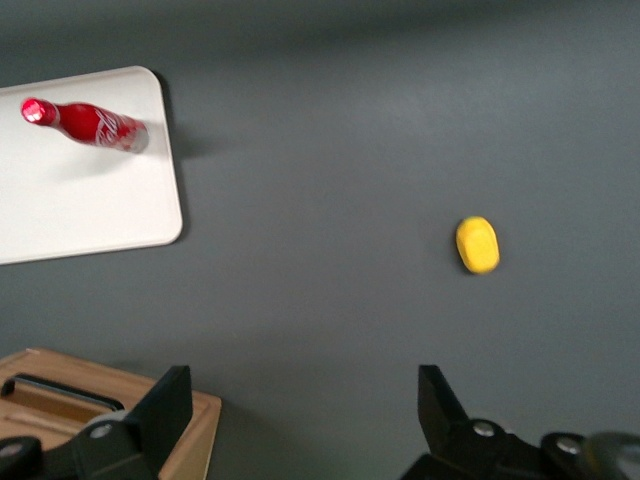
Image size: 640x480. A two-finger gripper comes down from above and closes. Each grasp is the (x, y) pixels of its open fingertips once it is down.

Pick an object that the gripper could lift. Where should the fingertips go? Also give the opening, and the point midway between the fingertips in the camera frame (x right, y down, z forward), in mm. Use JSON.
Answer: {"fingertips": [[449, 255], [499, 234]], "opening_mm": 78, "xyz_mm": [222, 7, 571]}

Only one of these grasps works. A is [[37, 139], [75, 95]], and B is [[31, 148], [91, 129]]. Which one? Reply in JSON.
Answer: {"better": "A", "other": "slips"}

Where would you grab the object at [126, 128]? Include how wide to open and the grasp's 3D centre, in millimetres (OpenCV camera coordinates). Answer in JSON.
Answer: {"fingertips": [[47, 86], [66, 145]], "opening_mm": 71, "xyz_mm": [-316, -147, 452]}

